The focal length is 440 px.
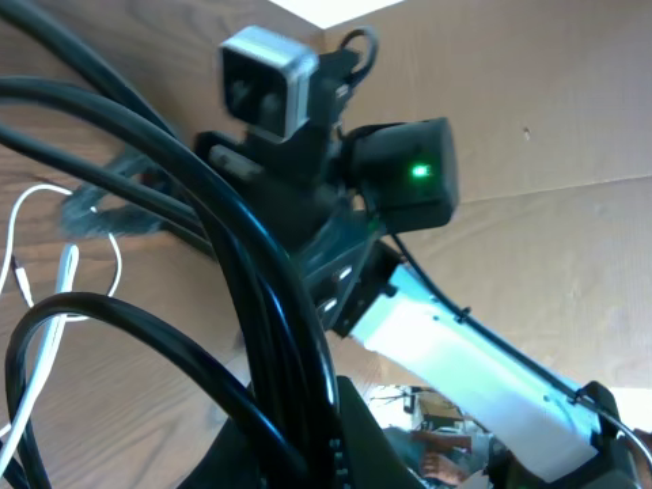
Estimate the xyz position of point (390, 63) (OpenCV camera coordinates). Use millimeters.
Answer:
(130, -368, 903)

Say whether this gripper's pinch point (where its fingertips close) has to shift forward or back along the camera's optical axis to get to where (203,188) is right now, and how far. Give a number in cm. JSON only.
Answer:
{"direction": "back", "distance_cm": 2.1}

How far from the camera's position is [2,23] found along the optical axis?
337mm

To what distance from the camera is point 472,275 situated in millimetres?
938

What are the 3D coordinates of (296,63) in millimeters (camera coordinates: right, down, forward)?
(-13, -81, 195)

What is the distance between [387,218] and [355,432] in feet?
0.755

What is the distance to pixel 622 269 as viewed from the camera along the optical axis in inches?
32.91

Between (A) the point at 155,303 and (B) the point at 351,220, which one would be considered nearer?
(B) the point at 351,220

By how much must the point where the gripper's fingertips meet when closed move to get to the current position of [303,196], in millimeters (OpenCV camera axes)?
(-6, -59, 134)

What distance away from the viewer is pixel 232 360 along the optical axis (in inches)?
22.16

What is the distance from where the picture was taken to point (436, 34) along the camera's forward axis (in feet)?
2.815

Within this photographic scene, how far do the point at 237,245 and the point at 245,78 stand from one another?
150 mm

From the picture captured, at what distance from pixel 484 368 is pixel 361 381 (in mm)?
672

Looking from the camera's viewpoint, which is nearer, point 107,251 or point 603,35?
point 107,251

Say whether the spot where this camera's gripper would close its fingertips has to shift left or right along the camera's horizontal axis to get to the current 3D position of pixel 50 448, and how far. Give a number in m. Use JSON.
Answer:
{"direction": "left", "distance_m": 0.215}

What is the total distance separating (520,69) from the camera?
0.819 meters

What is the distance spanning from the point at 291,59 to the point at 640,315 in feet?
2.969

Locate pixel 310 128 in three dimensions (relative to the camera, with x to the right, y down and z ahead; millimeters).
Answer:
(-8, -59, 225)

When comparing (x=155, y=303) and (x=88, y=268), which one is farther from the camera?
(x=155, y=303)

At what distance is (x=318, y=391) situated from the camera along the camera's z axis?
77 millimetres

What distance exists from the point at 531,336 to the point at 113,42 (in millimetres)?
893

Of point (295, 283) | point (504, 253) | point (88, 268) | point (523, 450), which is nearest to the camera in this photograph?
point (295, 283)

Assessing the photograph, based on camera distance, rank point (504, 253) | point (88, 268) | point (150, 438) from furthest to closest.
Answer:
point (504, 253)
point (150, 438)
point (88, 268)

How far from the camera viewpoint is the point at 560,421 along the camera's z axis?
312 mm

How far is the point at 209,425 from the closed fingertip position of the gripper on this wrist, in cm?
47.3

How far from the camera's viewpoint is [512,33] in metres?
0.811

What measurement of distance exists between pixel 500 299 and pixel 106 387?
2.543 feet
